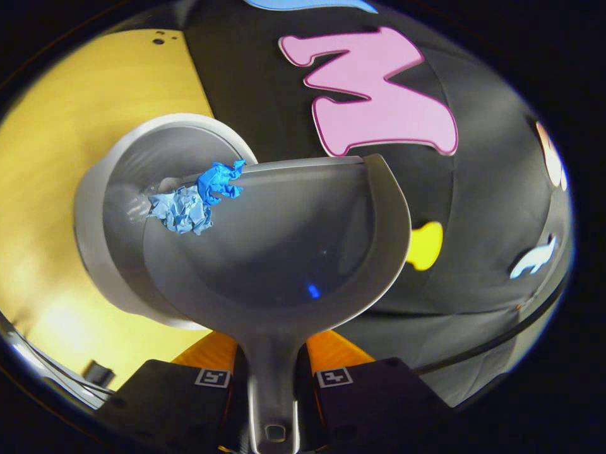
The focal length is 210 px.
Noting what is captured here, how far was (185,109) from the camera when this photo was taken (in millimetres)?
385

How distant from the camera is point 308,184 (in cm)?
17.7

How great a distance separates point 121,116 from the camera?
0.227 meters

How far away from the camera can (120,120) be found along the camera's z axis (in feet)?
0.743

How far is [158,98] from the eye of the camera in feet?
0.980

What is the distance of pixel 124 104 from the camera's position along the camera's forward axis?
22.0 cm

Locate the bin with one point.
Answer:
(115, 189)

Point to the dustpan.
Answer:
(278,246)

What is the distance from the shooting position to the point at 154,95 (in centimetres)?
28.6

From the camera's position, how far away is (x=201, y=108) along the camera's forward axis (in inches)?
17.10
